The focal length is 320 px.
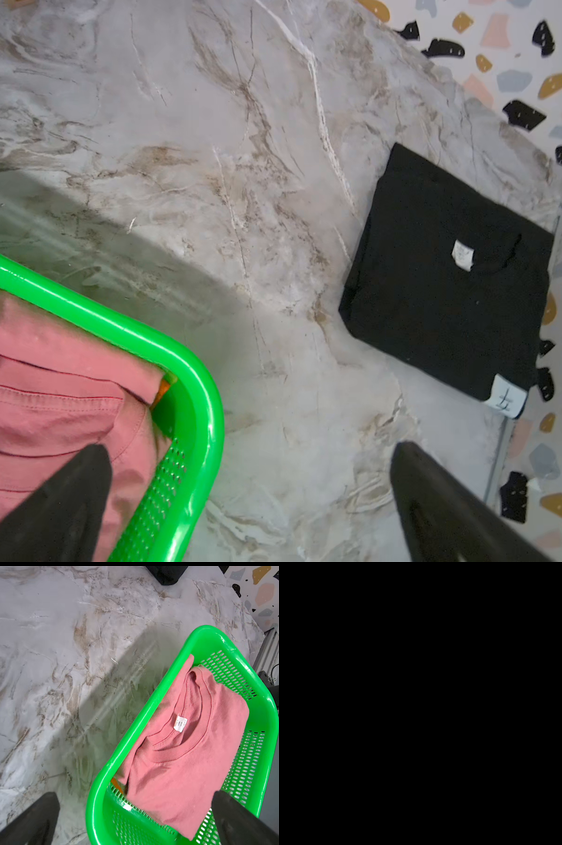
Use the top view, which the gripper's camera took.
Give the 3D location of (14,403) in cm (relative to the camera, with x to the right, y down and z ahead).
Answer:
(-19.8, 8.4, 21.6)

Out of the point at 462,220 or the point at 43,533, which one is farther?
the point at 462,220

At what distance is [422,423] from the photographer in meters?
0.382

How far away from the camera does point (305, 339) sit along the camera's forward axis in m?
0.346

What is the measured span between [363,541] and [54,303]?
0.366 m

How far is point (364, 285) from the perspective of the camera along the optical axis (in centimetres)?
35.0

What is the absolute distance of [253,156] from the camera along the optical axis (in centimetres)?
35.0

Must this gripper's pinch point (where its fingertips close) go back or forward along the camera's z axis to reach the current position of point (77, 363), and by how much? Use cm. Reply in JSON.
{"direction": "forward", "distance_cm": 13.0}

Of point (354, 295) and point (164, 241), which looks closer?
point (164, 241)

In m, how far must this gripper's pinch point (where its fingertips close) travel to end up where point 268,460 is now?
0.251

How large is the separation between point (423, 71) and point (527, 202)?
0.227 m

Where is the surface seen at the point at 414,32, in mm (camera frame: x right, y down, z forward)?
(182, -320, 450)

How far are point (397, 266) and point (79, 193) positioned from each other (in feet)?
1.115

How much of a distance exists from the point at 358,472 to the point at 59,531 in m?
0.339

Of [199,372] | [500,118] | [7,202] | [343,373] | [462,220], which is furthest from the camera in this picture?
[500,118]

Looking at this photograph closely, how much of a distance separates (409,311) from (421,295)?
1.03 inches

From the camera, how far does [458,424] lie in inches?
15.70

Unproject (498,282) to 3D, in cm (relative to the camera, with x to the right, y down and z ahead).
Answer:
(27.1, 0.2, 42.5)

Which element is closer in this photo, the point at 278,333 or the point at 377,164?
the point at 278,333

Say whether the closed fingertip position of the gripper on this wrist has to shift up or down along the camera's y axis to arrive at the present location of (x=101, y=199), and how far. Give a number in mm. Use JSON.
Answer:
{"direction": "up", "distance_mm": 125}

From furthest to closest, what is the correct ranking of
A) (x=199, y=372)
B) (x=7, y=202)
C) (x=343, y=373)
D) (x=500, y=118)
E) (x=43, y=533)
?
(x=500, y=118)
(x=343, y=373)
(x=7, y=202)
(x=199, y=372)
(x=43, y=533)

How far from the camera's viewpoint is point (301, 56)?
0.387 m

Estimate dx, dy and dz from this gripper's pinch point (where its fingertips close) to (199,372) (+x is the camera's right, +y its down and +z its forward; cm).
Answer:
(-4.9, 0.8, 11.9)

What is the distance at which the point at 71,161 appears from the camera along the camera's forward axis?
286mm

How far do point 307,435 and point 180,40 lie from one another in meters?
0.421

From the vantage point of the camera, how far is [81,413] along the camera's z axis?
23.6cm

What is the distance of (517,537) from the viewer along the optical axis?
66mm
